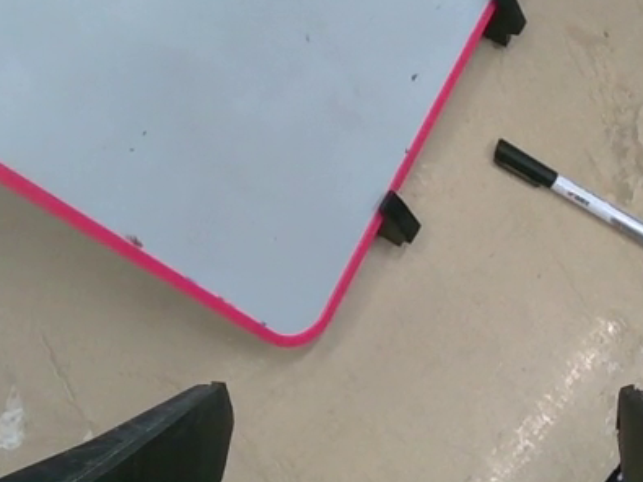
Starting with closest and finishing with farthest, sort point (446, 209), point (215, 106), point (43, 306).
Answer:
point (215, 106), point (43, 306), point (446, 209)

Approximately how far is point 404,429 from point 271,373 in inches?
3.02

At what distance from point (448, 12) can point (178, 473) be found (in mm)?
331

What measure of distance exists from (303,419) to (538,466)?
0.133 meters

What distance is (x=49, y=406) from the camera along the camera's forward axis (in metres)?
0.359

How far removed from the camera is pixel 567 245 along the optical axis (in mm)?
408

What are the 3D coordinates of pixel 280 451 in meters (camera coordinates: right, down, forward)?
(-0.020, 0.108, 0.362)

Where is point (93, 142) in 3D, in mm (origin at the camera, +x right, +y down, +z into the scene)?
(-85, -37, 291)

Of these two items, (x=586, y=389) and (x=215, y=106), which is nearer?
(x=215, y=106)

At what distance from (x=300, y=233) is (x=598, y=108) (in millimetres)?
225

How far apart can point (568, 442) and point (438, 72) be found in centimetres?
22.2

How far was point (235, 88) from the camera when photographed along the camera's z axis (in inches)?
12.70

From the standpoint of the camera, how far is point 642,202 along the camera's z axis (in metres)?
0.422

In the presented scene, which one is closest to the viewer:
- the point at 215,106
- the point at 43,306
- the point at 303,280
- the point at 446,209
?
the point at 215,106

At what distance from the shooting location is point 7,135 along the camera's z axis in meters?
0.274

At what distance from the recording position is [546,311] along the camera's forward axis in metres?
0.396

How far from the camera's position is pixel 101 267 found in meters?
0.378

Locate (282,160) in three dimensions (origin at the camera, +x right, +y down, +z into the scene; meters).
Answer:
(-0.016, -0.037, 0.337)

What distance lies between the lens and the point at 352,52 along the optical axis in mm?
357

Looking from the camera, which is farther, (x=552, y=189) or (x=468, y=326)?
(x=552, y=189)

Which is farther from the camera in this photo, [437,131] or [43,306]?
[437,131]

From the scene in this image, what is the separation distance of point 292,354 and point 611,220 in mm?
208

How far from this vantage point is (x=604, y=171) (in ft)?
1.391
